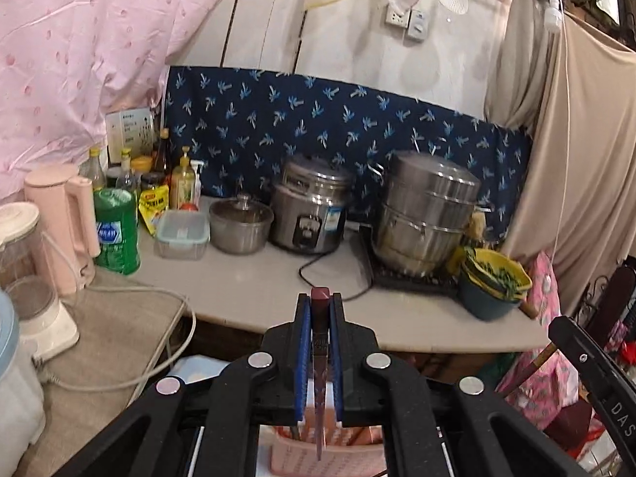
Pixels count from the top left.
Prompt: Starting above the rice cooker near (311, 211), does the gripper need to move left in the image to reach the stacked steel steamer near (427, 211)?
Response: no

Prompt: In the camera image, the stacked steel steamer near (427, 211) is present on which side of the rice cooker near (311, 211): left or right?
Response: right

